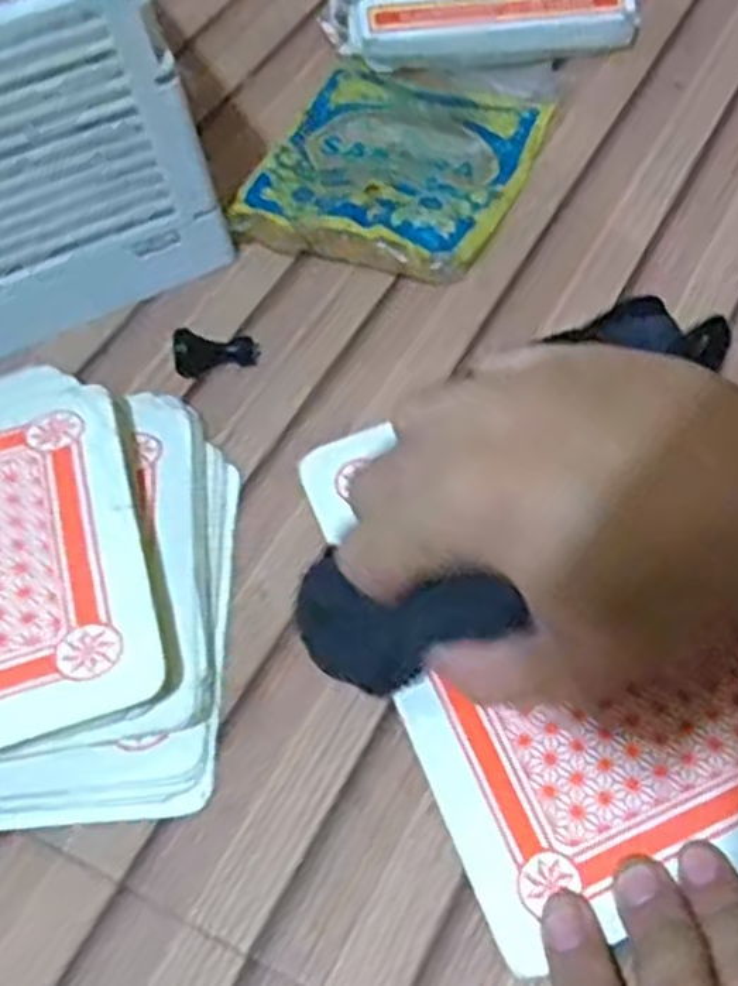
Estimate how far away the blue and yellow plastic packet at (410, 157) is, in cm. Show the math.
Edges: (233, 232), (554, 105)
Physical span ≈ 14.4 cm
Apparent span = √((554 - 233)² + (232 - 105)²) = 345 px
Focal length ≈ 1020 px
Distance = focal length · physical span / apparent span = 1020 · 14.4 / 345 = 42.6 cm
